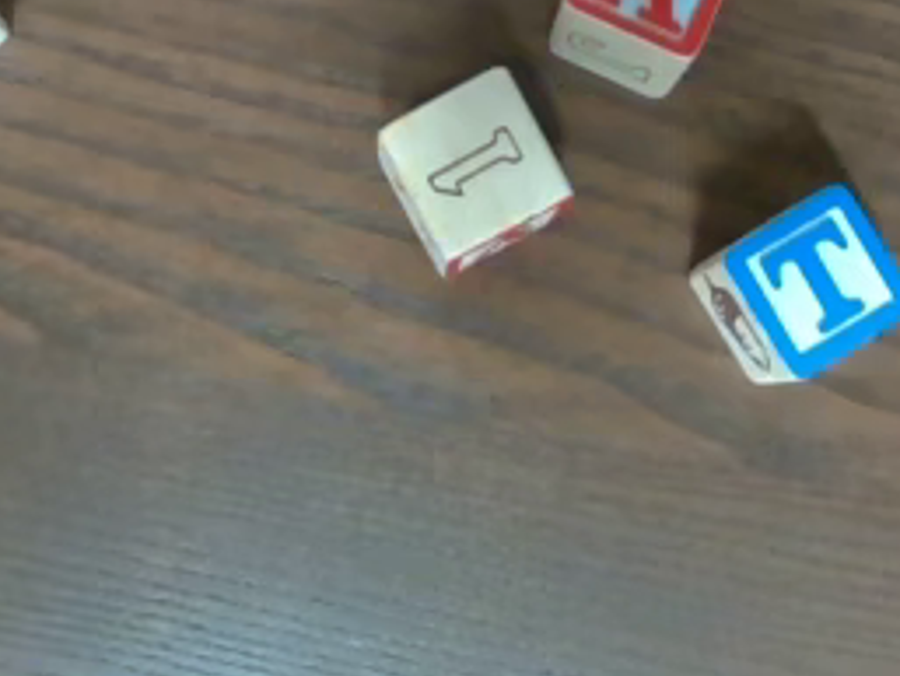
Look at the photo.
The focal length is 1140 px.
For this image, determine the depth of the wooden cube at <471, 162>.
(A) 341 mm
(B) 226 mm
(B)
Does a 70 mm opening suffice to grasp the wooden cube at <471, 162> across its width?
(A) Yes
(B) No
(A)
